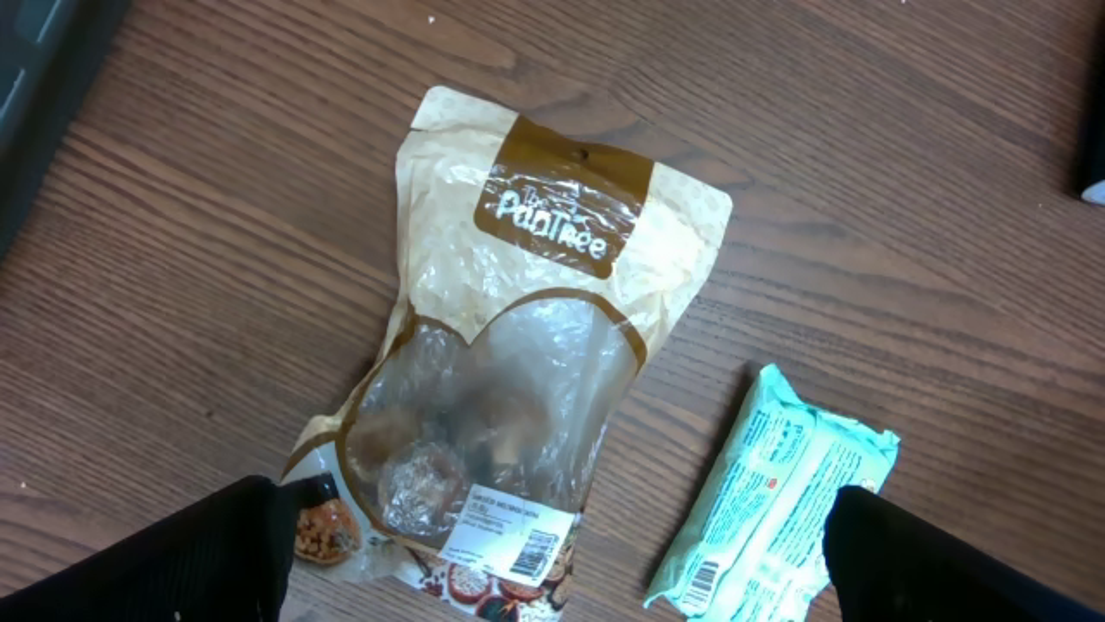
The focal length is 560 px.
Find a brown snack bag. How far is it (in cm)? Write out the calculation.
Location: (561, 234)
Opposite edges: (419, 587), (579, 143)
Apparent size = √((579 - 419)² + (587 - 143)²) = 472 px
Physical size ≈ 20.7 cm
Depth = focal length · physical size / apparent size = 560 · 20.7 / 472 = 24.6 cm
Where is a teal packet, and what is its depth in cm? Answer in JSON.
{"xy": [743, 572], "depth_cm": 26.4}
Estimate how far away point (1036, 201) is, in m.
0.29
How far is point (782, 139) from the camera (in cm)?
28.1
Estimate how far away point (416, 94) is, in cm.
26.7
